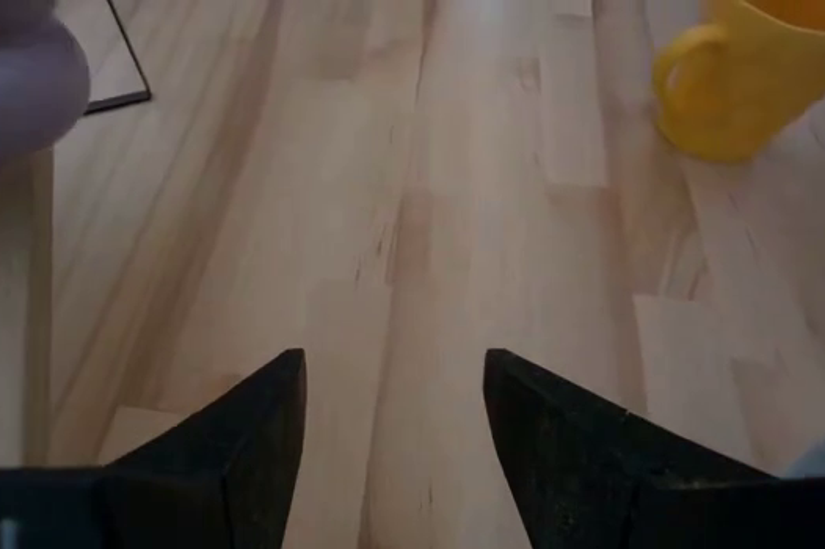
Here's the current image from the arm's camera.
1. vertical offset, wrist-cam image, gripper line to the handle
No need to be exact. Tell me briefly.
It's 91 millimeters up.
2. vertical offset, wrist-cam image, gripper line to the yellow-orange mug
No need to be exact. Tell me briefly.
It's 78 millimeters up.
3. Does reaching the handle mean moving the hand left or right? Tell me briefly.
Confirmed: right.
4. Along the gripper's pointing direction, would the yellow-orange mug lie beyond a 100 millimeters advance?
Yes
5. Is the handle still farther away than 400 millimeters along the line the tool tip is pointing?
No
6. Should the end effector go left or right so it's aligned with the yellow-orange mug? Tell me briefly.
Confirmed: right.
